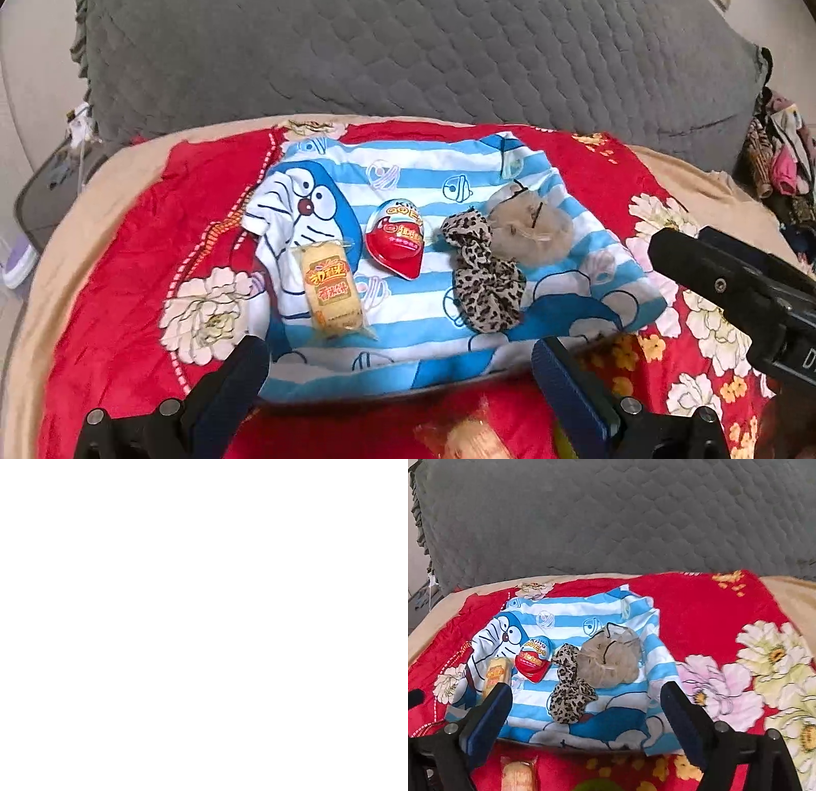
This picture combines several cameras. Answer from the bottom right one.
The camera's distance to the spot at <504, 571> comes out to 22.9 inches.
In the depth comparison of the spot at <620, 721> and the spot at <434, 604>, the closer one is the spot at <620, 721>.
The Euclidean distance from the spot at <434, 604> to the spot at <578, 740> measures 31.8 inches.
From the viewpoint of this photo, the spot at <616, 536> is 20.1 inches away.
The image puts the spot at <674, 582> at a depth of 17.3 inches.
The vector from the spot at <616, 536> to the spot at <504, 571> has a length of 14.4 inches.
